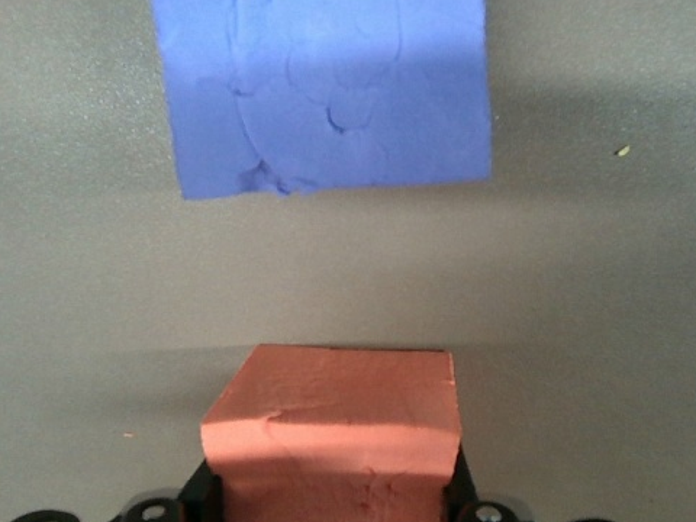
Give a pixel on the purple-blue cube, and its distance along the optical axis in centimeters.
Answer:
[325,55], 10.5 centimeters

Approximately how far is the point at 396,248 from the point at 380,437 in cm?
6.2

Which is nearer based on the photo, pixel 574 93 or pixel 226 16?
pixel 226 16

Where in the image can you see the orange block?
(334, 474)

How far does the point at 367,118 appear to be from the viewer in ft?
0.35

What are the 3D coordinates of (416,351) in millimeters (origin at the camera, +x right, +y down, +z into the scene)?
(22, 29, 177)

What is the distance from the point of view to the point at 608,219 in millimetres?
166

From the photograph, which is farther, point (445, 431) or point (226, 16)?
point (445, 431)

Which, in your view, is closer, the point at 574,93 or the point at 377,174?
the point at 377,174

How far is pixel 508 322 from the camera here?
0.577 feet

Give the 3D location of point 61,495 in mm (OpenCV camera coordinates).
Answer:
(-100, 82, 198)

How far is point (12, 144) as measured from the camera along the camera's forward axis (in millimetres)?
169

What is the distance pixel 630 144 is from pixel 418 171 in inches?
3.43

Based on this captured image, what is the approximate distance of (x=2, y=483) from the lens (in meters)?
0.20

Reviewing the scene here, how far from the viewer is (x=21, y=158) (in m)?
0.17

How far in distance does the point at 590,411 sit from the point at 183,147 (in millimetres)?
152

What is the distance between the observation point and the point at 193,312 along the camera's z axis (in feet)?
0.59

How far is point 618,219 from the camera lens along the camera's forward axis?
0.545ft

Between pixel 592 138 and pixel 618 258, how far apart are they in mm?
38
